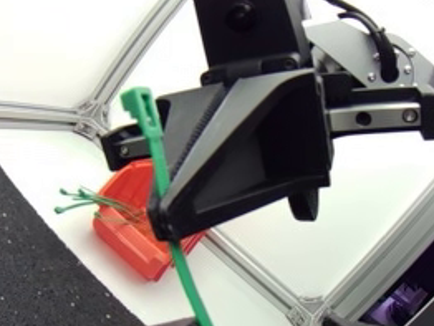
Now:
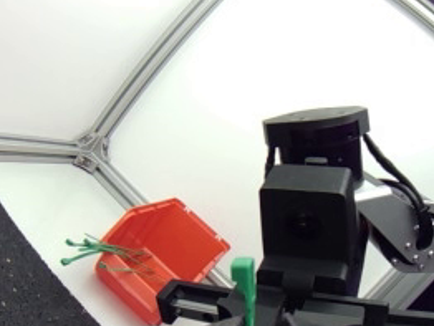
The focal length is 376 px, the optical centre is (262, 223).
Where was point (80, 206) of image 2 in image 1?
[80, 168]
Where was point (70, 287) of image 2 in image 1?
[66, 240]
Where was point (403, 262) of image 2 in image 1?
moved
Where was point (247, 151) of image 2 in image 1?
hidden
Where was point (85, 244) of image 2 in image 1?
[79, 194]
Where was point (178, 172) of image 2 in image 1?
hidden
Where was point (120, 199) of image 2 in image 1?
hidden
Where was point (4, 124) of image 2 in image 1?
[3, 92]
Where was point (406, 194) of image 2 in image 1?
moved
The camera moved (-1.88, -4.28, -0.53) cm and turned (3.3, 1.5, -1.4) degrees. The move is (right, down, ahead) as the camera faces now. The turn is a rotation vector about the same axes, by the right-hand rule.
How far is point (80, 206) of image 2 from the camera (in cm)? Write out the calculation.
Same point in image 1: (80, 168)
Lens distortion: too large to triangulate
Depth by eye ≈ 66.3 cm
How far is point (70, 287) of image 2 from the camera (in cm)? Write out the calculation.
Same point in image 1: (66, 240)
Lens distortion: too large to triangulate
Depth by eye ≈ 47.1 cm
